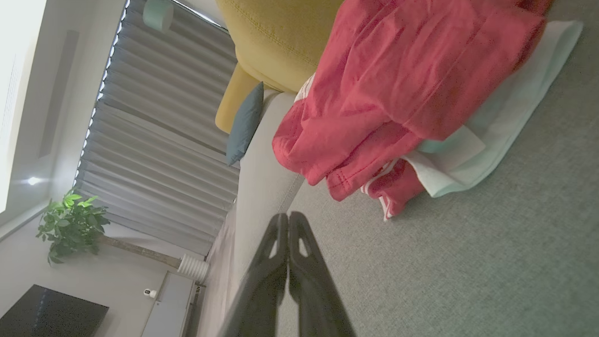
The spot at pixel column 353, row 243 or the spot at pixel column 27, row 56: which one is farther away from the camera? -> The spot at pixel column 27, row 56
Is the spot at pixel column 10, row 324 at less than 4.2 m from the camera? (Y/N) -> Y
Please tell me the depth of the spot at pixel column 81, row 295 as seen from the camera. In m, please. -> 2.58 m
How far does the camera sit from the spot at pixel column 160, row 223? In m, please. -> 3.96 m
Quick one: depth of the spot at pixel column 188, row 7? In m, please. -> 3.24 m
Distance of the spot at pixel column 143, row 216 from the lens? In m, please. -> 3.90 m
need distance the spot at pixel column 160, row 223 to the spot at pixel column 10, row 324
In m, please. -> 2.09 m
